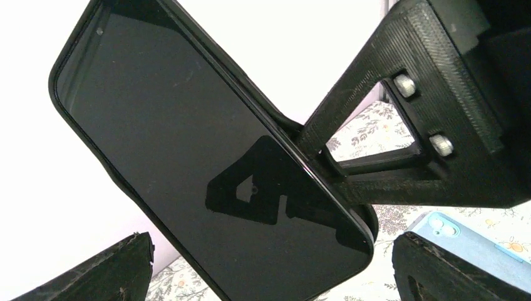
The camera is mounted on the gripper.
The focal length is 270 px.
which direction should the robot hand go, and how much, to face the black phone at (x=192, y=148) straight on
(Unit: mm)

Left 32 mm, up 26 mm

